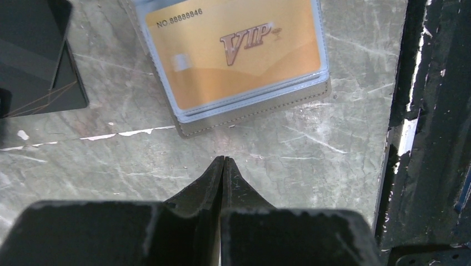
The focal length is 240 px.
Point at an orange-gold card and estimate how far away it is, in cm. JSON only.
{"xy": [236, 45], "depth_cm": 13.1}
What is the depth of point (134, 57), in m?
0.14
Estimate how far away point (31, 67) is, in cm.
14.0
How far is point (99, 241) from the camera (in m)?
0.03
